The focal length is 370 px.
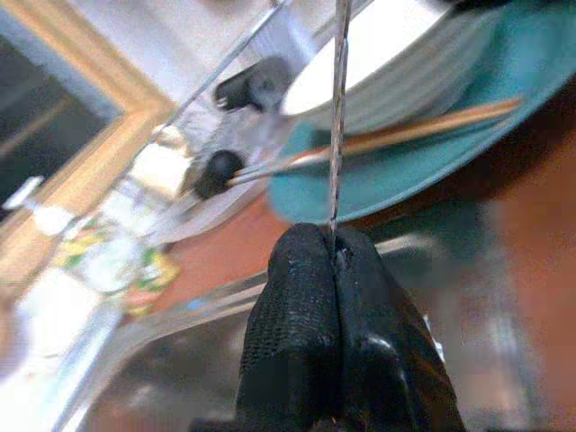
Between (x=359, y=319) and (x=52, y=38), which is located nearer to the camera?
(x=359, y=319)

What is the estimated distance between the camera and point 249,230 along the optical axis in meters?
0.369

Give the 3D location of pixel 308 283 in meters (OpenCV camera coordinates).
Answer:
(0.003, 0.012, 0.067)

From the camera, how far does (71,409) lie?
38.2 cm

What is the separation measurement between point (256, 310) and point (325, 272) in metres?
0.016

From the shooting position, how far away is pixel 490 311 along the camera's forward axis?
136 mm

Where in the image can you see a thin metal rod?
(339,109)

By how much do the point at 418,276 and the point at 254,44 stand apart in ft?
1.735

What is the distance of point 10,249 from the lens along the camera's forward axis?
1.513 ft

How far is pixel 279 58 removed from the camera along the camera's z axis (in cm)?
56.1

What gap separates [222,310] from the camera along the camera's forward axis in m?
0.295

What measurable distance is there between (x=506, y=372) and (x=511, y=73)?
17.4cm

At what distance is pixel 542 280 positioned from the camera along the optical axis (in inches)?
5.32

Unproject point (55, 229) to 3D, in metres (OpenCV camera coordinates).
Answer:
(-0.254, 0.013, 0.390)

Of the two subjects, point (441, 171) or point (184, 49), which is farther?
point (184, 49)

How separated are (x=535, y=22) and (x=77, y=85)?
28.36 inches

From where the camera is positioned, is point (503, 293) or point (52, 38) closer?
point (503, 293)

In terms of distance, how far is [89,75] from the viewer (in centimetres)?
67.5
